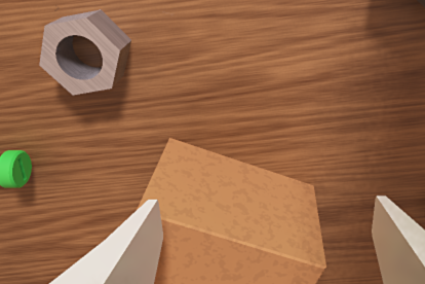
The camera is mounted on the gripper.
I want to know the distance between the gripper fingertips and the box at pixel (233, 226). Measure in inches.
1.3

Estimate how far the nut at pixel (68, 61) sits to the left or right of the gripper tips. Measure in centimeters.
left by 9.0

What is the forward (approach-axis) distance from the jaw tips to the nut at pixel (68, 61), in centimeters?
6.5

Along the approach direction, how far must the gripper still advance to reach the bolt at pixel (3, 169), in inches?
2.2

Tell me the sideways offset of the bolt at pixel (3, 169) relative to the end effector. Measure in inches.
left by 5.1

